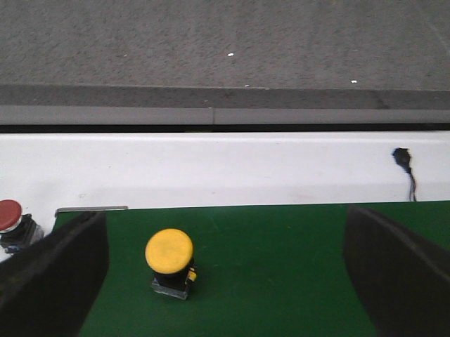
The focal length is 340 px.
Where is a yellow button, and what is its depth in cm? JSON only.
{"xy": [169, 249], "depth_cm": 28.0}
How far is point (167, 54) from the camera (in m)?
0.53
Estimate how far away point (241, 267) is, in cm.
34.9
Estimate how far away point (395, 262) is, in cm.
7.9
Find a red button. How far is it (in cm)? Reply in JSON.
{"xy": [10, 207], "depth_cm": 37.4}
